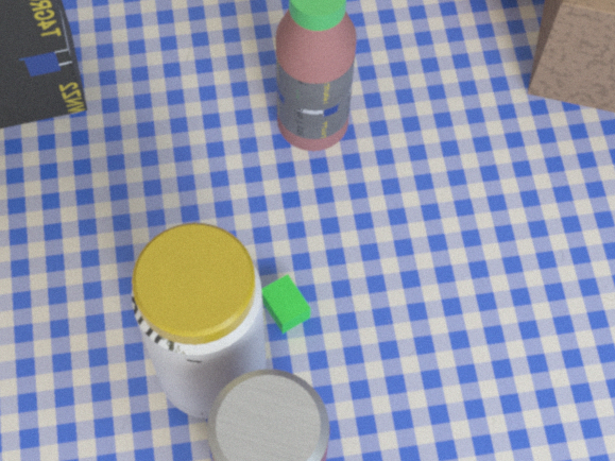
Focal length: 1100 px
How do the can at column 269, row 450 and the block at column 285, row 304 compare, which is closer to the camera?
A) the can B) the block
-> A
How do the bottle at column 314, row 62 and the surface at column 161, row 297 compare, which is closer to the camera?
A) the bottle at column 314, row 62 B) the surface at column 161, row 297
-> B
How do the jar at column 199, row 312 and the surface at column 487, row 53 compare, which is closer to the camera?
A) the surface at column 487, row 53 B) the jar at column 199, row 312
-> B
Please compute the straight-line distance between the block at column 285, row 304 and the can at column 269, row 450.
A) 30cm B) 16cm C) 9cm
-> B
